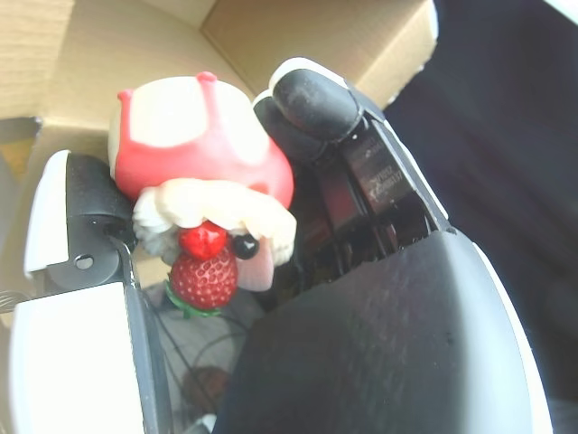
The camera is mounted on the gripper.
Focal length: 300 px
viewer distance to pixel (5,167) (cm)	27.0
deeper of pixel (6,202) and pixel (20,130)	pixel (6,202)
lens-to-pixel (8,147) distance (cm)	25.4
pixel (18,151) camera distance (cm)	25.8
